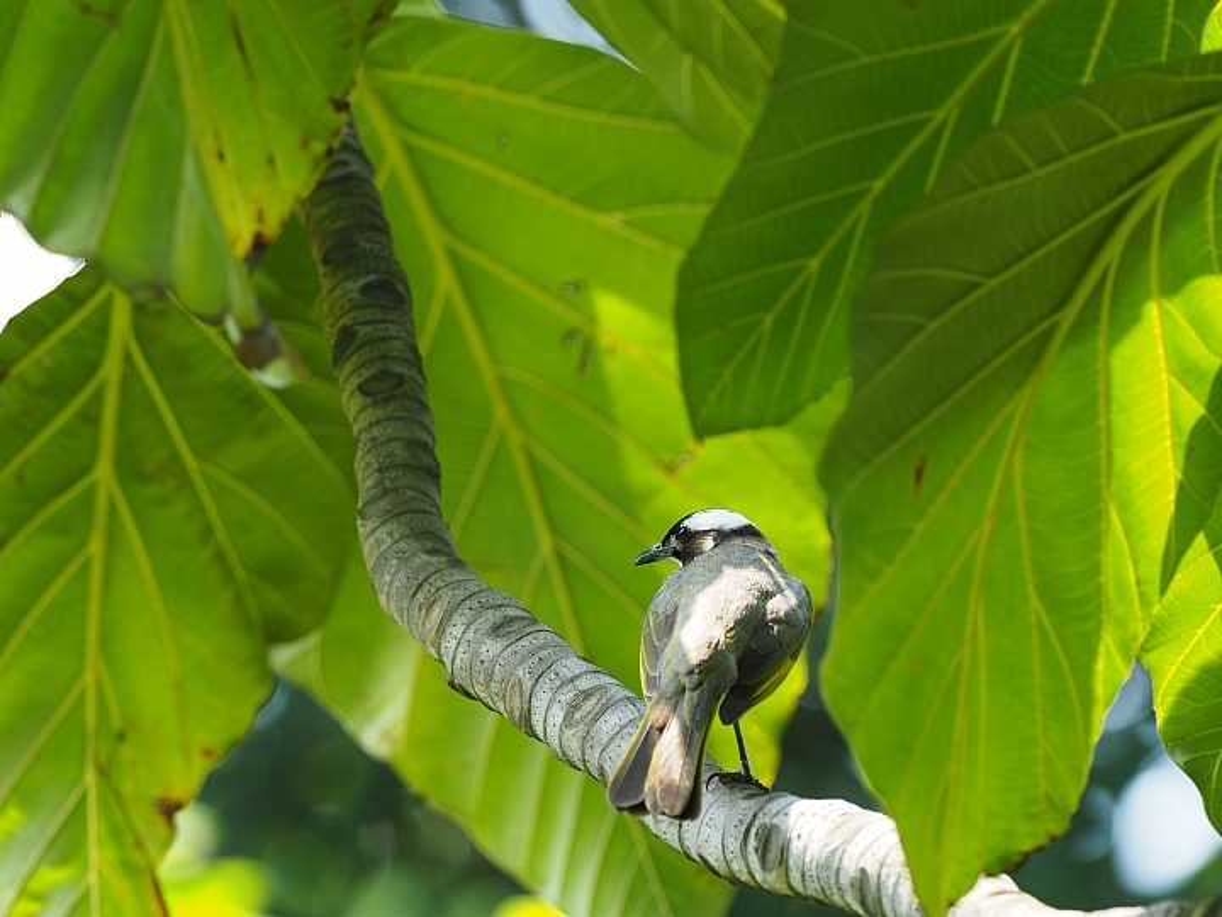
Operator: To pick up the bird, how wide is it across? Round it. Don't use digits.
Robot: three inches
